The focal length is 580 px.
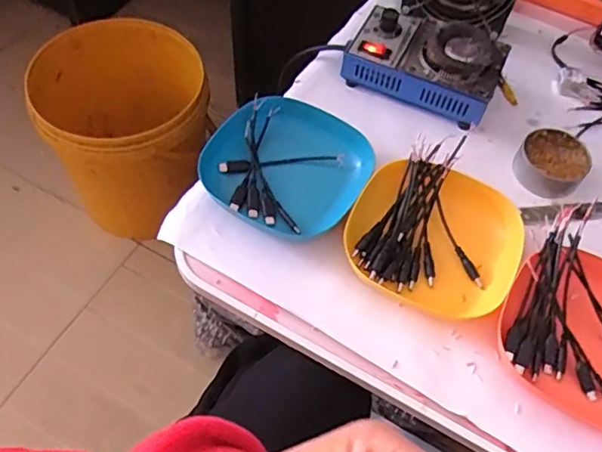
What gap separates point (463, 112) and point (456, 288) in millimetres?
189

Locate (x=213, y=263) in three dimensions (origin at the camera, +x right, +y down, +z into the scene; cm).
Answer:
(-7.3, 3.1, 48.3)

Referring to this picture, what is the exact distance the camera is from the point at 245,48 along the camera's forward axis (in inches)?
44.81

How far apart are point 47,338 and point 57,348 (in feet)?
0.31

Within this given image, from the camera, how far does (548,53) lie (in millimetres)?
659

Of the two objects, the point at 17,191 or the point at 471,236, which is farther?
the point at 17,191

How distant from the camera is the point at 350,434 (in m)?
0.23

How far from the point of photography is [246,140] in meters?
0.54

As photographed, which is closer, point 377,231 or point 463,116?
point 377,231

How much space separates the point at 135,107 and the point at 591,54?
34.54 inches

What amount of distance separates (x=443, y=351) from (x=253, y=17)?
0.82 m

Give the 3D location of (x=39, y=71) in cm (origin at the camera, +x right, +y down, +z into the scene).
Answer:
(-43.3, -25.6, 95.4)

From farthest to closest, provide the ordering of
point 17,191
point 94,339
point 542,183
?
point 17,191
point 94,339
point 542,183

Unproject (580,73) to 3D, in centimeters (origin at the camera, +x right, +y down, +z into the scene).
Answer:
(29.9, -16.3, 61.7)

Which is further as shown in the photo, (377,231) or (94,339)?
(94,339)

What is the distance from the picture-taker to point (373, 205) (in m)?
0.49

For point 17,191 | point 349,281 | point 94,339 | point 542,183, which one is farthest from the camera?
point 17,191

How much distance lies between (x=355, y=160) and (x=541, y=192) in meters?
0.18

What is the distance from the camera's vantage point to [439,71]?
572 mm

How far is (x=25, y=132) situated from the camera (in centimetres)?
139.1

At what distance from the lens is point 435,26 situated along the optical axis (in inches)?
22.83

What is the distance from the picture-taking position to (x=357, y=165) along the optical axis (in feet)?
1.75

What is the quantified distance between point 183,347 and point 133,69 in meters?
0.54
